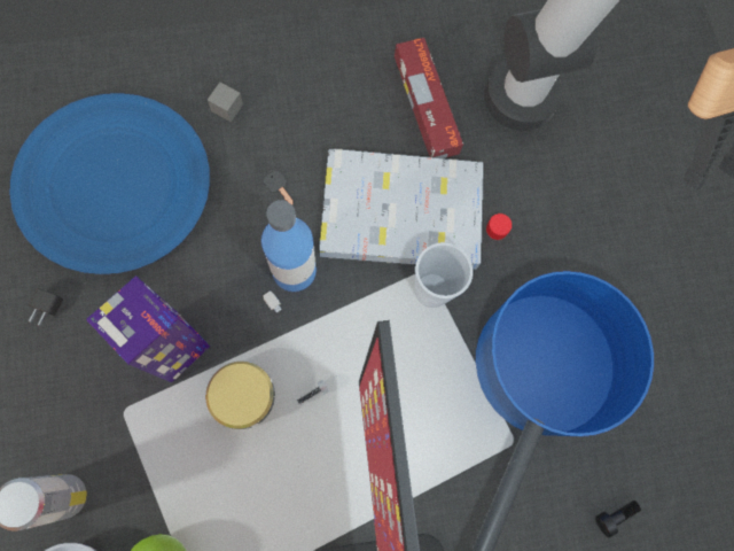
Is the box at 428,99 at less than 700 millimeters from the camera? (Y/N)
N
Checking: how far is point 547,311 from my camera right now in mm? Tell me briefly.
Approximately 931 millimeters.
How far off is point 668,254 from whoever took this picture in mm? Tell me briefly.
It's 967 millimeters away.
